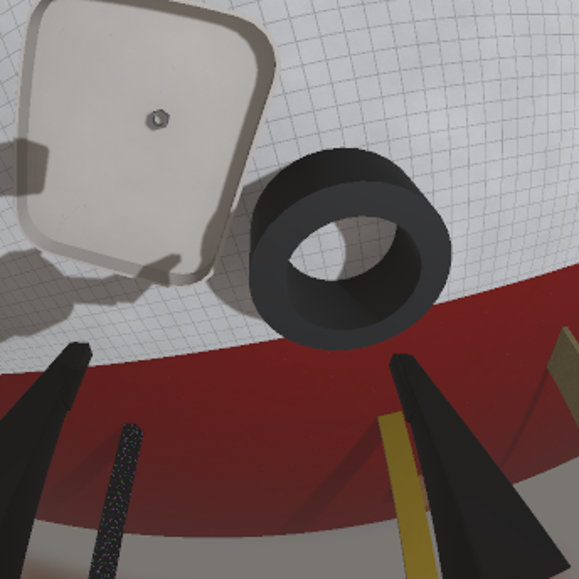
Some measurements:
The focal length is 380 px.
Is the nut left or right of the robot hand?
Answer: left
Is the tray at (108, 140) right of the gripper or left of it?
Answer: left
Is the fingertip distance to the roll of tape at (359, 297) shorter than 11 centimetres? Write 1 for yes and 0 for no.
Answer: 0
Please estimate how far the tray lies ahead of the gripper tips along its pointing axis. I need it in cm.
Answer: approximately 13.2 centimetres
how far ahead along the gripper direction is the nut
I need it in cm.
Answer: approximately 12.7 centimetres
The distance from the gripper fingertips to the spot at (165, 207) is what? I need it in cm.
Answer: approximately 14.3 centimetres
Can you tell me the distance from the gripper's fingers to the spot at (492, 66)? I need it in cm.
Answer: approximately 20.9 centimetres
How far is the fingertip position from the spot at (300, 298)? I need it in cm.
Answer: approximately 12.7 centimetres
